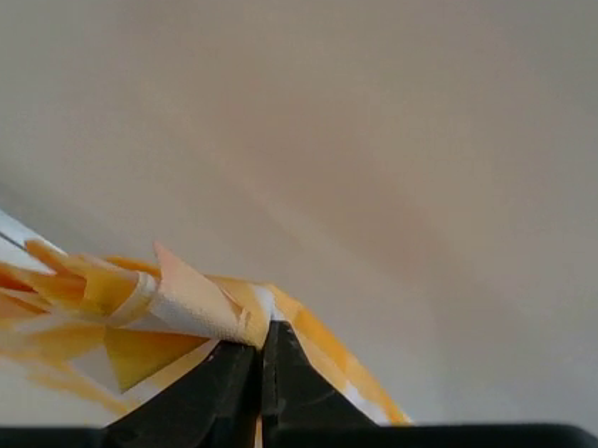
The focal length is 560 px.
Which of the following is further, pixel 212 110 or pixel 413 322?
pixel 413 322

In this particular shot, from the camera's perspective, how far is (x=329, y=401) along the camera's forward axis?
0.278 ft

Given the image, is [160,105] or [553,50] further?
[160,105]

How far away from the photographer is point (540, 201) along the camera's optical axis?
0.411 metres

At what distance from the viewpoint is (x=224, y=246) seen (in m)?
0.496

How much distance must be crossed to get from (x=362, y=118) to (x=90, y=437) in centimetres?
36.1

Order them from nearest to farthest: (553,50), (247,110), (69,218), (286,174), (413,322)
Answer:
(553,50) < (247,110) < (286,174) < (69,218) < (413,322)

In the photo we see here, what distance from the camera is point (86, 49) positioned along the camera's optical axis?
1.203 ft

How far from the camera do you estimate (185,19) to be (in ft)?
1.128

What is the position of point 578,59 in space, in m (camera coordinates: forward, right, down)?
(0.332, 0.164, -0.096)

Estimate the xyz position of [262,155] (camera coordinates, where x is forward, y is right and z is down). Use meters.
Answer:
(0.414, -0.027, -0.050)

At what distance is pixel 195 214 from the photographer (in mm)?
469

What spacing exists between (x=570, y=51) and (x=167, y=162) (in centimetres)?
28.3

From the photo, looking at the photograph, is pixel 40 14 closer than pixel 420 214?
Yes

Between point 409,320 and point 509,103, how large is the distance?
0.253 meters

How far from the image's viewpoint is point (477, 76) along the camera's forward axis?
346 millimetres

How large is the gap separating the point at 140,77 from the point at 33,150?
0.126 m

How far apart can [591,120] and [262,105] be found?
213 mm

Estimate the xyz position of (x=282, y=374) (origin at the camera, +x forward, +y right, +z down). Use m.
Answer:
(0.096, -0.003, 0.026)

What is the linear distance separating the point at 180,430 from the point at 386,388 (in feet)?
2.008

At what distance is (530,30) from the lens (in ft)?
1.057

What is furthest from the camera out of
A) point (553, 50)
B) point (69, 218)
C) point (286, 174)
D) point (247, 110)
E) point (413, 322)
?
point (413, 322)

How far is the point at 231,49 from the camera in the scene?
0.354 metres
